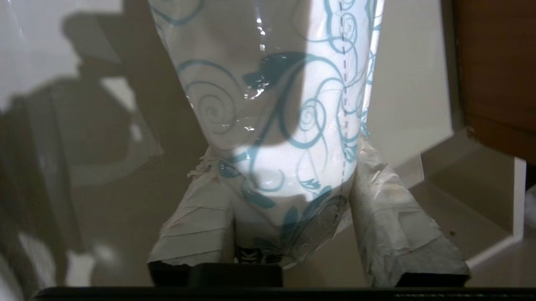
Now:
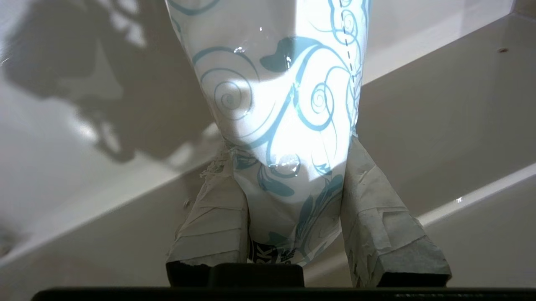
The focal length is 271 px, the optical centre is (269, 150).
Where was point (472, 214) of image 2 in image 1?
out of view
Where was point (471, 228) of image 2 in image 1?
out of view
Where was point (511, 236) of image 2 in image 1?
out of view
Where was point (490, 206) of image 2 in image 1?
out of view
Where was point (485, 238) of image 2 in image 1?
out of view
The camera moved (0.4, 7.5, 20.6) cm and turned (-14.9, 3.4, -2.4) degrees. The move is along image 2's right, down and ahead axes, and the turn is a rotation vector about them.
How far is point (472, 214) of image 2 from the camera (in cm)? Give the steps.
Match in image 1: out of view, so can't triangulate
Estimated depth ≈ 15.7 cm
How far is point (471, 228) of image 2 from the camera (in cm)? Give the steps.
Match in image 1: out of view, so can't triangulate
Estimated depth ≈ 15.5 cm
